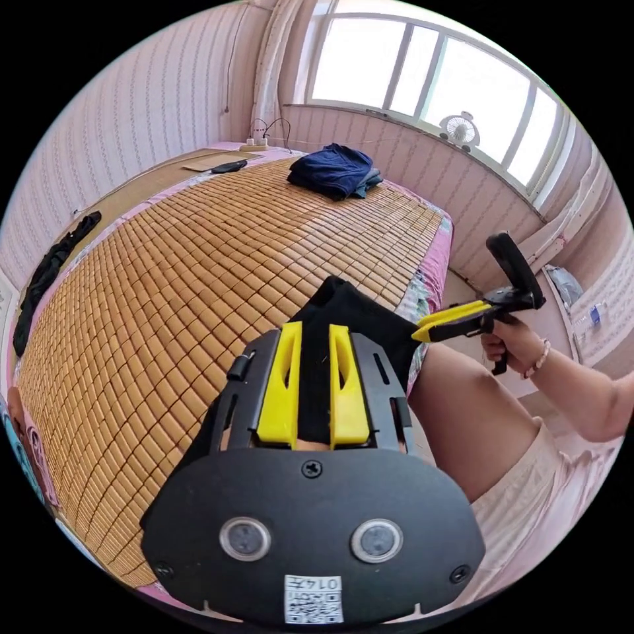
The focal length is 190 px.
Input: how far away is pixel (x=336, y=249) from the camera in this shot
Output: about 43.5 centimeters
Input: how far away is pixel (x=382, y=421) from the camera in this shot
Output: about 6.5 centimeters
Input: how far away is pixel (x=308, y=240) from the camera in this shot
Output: about 43.7 centimeters
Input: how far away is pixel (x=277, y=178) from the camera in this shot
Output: about 64.8 centimeters
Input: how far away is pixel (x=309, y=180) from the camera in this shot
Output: about 58.6 centimeters
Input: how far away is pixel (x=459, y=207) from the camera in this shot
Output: about 105.0 centimeters
